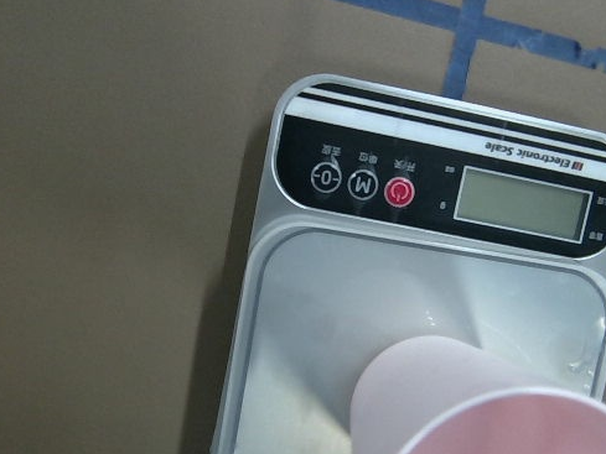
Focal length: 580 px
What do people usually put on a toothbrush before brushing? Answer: Toothpaste
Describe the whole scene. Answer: An electronic scale with a black control panel and a blank display sits on a brown surface, seen upside down from above. A pale pink cup-like container stands on its weighing area. Strips of blue tape cross on the surface near the top.
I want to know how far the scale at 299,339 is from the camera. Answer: approximately 21.8cm
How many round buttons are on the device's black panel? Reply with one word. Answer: Three
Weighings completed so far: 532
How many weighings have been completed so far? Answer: So far, 532 weighings have been completed.
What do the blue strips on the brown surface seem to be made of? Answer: Adhesive tape
